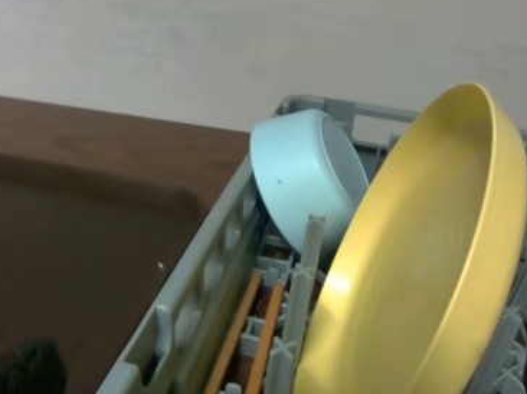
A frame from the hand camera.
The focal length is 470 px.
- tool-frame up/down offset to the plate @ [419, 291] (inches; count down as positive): +2.7
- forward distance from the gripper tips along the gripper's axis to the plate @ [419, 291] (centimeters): 12.5
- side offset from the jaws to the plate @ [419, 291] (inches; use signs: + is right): +2.7
